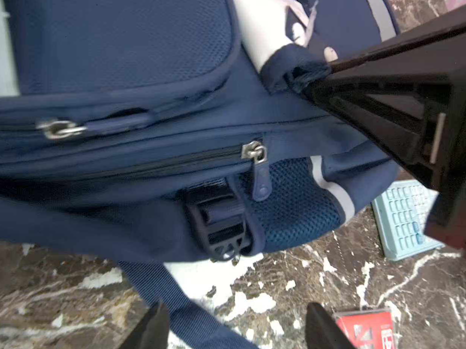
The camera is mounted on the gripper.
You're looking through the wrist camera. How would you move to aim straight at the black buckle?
Left: 0.007 metres, up: 0.002 metres

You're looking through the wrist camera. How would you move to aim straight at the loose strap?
Left: 0.021 metres, down: 0.088 metres

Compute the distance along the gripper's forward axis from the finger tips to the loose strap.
0.059 metres

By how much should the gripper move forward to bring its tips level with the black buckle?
0.053 metres

